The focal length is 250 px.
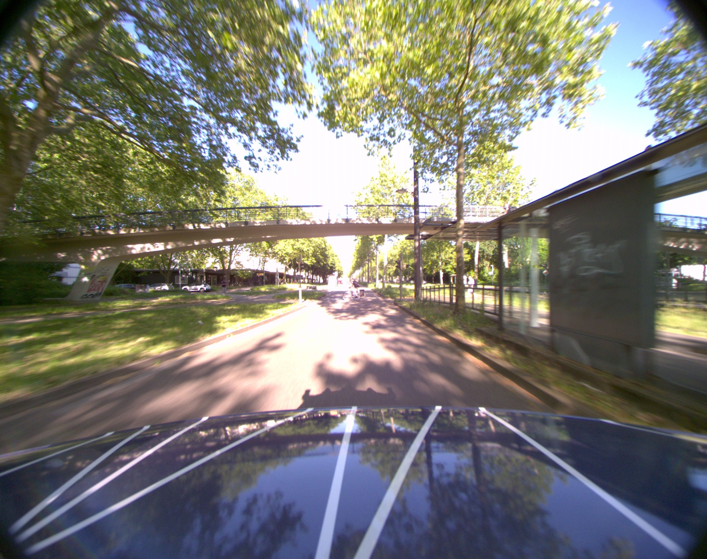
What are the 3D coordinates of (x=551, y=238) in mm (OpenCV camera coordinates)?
(2958, -659, 3743)

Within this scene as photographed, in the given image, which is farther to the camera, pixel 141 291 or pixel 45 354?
pixel 141 291

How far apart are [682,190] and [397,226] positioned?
15.2m

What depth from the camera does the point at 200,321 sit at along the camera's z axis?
31.5 ft

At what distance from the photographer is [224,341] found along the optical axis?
6.98 m

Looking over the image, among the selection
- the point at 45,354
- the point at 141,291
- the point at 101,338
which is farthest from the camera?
the point at 141,291

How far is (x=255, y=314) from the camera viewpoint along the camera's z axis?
11.4 meters

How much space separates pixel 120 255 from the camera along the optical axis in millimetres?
16964

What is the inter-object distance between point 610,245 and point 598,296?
0.61m

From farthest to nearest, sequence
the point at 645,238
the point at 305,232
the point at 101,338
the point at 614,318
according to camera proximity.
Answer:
the point at 305,232, the point at 101,338, the point at 614,318, the point at 645,238

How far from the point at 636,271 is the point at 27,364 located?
9.71m

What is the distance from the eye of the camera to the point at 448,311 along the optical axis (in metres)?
9.87

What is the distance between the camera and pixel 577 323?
3.29 metres

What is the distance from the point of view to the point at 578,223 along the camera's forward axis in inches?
130

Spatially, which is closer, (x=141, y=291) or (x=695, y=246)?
(x=695, y=246)

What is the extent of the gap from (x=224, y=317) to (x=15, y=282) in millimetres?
13064

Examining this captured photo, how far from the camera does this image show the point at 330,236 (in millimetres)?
18922

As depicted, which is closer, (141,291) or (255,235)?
(255,235)

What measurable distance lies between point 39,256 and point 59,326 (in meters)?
14.3

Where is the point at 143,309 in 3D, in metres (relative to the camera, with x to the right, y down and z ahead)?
(-11.94, 1.53, 14.02)

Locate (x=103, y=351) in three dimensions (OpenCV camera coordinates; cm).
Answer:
(-572, 157, 566)

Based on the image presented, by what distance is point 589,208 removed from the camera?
10.2ft

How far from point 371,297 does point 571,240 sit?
2013 cm
